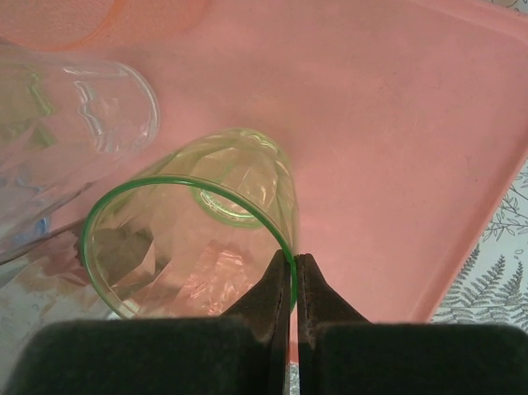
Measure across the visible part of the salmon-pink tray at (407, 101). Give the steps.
Real span ≈ 20.5 cm
Edge pixels: (202, 18), (500, 197)
Span in the image = √((500 - 202)² + (197 - 18)²) = 348 px
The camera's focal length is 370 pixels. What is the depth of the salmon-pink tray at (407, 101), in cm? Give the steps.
Depth = focal length · real span / span in the image = 370 · 20.5 / 348 = 21.8 cm
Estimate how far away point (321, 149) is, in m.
0.231
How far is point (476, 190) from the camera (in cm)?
22.3
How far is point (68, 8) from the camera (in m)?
0.221
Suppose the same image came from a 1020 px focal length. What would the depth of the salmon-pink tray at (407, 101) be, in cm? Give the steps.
Depth = focal length · real span / span in the image = 1020 · 20.5 / 348 = 60.1 cm
